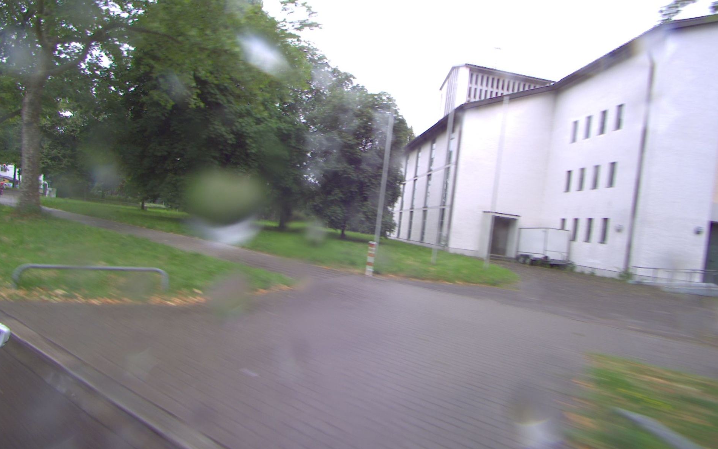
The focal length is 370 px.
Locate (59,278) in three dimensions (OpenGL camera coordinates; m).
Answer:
(-4.84, -0.85, -6.01)

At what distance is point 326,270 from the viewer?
1077 cm

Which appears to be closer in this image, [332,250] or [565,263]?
[332,250]

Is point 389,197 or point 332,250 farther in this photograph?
point 389,197

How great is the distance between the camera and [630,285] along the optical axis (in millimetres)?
16919

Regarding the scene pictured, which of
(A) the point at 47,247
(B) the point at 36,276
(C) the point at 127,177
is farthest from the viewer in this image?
(C) the point at 127,177

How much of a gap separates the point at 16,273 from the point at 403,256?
42.9 ft

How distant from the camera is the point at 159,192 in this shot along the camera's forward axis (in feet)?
67.1

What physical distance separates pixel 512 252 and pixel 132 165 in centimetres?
2392

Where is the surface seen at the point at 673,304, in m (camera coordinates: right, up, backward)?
(10.99, -2.68, -12.94)

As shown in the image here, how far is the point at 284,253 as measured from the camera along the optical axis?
12346 mm

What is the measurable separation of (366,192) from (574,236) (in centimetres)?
1300

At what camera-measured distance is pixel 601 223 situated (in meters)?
20.5

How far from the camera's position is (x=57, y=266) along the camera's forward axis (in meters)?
6.62

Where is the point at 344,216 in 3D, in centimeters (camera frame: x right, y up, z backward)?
(-89, 48, -2359)

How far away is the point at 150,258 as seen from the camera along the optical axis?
8.47 meters

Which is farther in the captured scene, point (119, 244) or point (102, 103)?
point (102, 103)

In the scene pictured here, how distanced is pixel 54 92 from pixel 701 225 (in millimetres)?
32345

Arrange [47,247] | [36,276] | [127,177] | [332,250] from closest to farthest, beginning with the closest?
[36,276] → [47,247] → [332,250] → [127,177]

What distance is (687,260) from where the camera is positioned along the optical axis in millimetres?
18296

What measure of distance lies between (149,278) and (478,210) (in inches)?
874

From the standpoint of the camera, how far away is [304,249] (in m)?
13.6

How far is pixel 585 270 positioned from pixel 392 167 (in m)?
12.6
